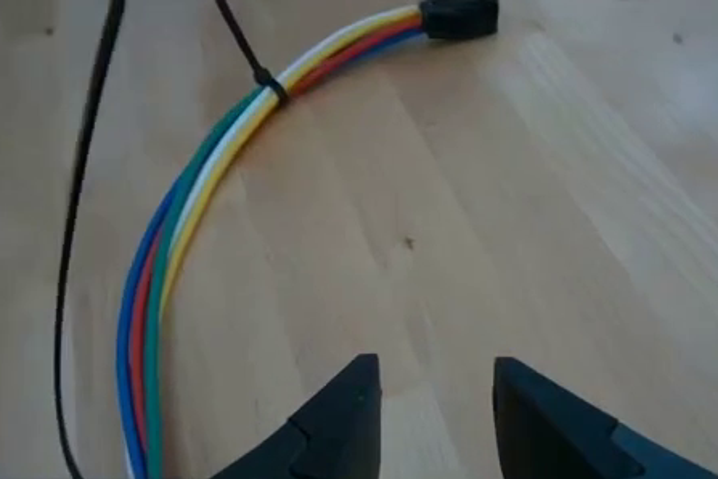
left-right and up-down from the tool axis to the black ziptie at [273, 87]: 65 millimetres to the left and 60 millimetres up
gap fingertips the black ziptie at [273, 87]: 209 millimetres
